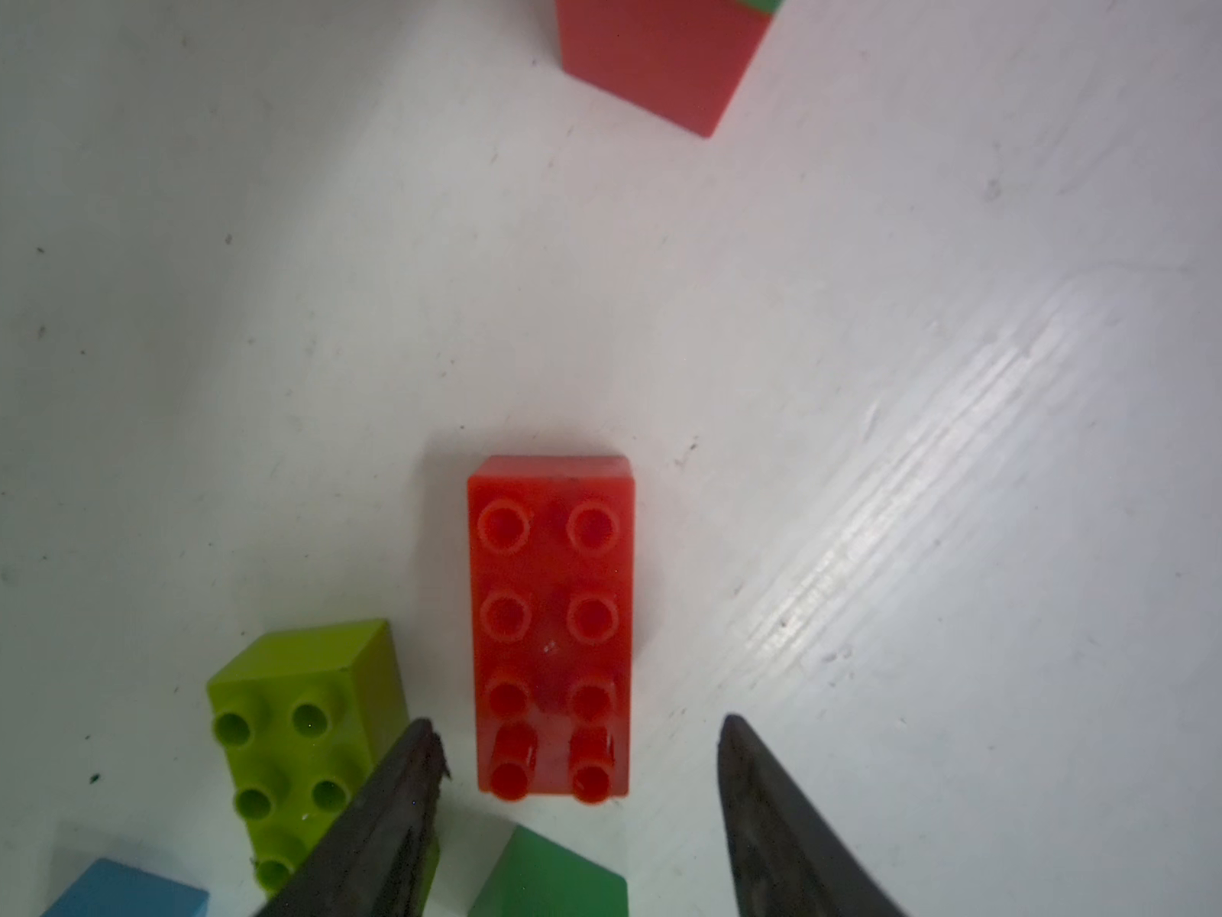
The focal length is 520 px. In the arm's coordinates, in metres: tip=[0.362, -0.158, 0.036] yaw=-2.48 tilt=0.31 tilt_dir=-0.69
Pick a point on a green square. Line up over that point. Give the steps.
Green square: pixel (545, 880)
Spot straight below the gripper: (584, 723)
Gap right in the picture ~ -0.011 m
Gap up in the picture ~ -0.048 m
Picture right, in the arm's axes = (cos(yaw), sin(yaw)) = (cos(-2.48), sin(-2.48)) = (-0.789, -0.614)
Picture up, in the arm's axes = (-sin(yaw), cos(yaw)) = (0.614, -0.789)
Move = gap right * picture right + gap up * picture up = -0.011 * (-0.789, -0.614) + (-0.048) * (0.614, -0.789) = (-0.021, 0.045) m
Target = tip + move = (0.362, -0.158) + (-0.021, 0.045) = (0.341, -0.113) m
Distance to move = sqrt((-0.021)**2 + 0.045**2) = 0.050 m
Lined up to begin with (within 0.02 m)? 0.050 >= 0.02, so no
